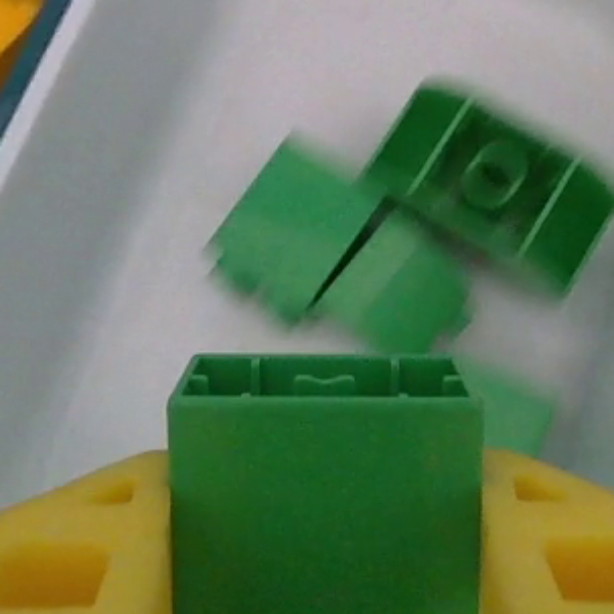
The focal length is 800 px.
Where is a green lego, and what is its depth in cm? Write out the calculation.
Position in the image: (325, 473)
Opposite edges: (171, 517), (479, 517)
Size in pixels = 479 - 171 = 308 px
Actual size ≈ 3.0 cm
Depth = focal length · actual size / size in pixels = 800 · 3.0 / 308 = 7.8 cm
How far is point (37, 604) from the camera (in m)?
0.07
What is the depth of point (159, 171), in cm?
24.5
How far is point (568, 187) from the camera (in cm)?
19.8
